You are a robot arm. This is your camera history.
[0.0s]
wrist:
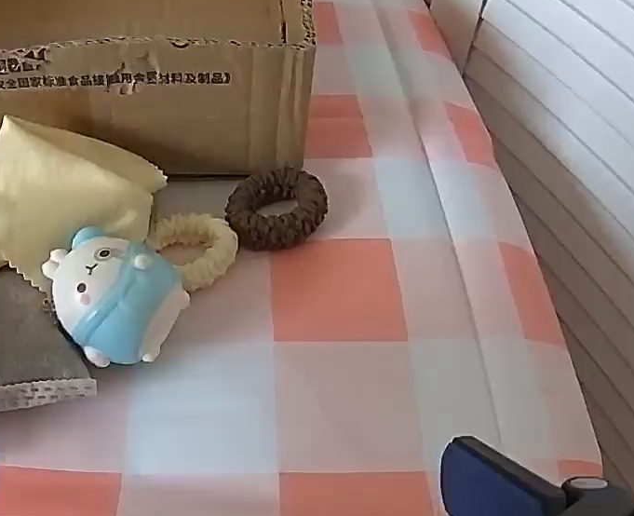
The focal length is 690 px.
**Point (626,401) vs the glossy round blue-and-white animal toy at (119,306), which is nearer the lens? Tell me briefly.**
The closer one is the glossy round blue-and-white animal toy at (119,306).

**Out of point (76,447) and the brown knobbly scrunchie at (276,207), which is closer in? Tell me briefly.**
It looks like point (76,447) is nearer.

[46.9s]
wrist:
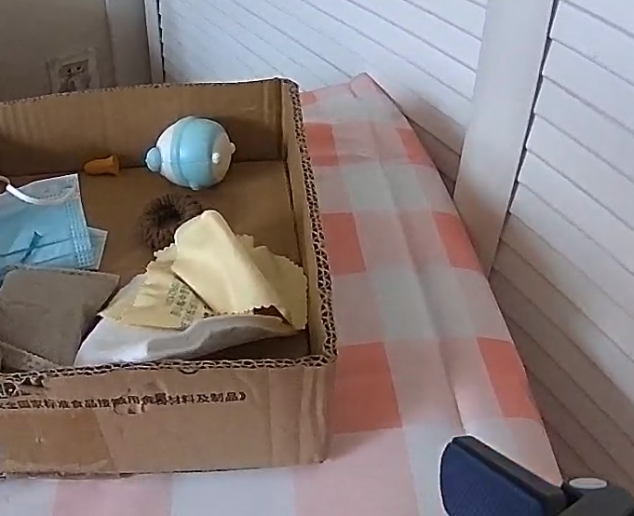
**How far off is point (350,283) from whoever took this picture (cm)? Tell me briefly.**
Point (350,283) sits about 40.8 centimeters away.

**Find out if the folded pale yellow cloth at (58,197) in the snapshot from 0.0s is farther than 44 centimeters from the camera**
no

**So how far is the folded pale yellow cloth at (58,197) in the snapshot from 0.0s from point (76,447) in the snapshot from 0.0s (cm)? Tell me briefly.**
It's about 10.1 centimeters.

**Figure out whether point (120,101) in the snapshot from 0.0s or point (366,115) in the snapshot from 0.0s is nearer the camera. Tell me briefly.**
Should be point (120,101) in the snapshot from 0.0s.

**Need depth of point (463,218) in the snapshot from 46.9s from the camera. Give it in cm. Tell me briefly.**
49.2 centimeters or so.

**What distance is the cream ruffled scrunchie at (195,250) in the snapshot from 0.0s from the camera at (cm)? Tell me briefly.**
30.6 centimeters.

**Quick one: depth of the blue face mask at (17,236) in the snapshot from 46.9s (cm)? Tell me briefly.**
About 36.7 centimeters from the camera.

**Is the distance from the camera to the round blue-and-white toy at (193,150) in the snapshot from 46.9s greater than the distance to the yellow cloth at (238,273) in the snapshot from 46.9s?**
yes

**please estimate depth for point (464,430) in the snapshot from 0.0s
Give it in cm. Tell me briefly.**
26.1 centimeters.

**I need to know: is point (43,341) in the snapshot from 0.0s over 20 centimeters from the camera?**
yes

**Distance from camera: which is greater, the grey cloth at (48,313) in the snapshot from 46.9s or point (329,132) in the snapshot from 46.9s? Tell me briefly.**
Point (329,132) in the snapshot from 46.9s, it's more distant.

